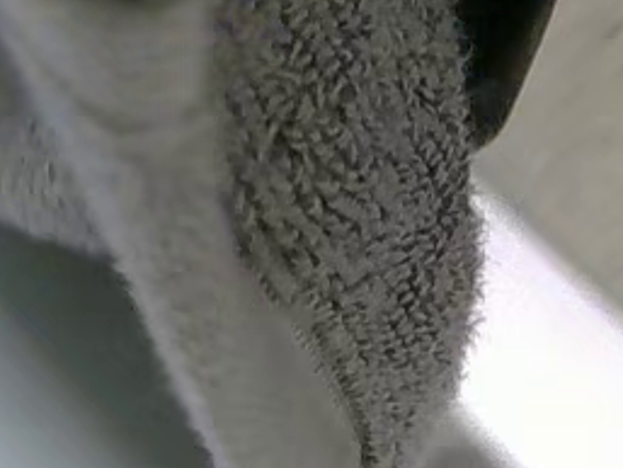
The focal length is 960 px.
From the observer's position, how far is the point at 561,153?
2.189ft

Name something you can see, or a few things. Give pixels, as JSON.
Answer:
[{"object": "towel", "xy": [304, 137]}]

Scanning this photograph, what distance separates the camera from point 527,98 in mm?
680

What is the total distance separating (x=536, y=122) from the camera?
0.676 meters

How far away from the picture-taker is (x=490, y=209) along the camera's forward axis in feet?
2.245

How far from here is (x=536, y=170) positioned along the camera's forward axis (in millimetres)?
679
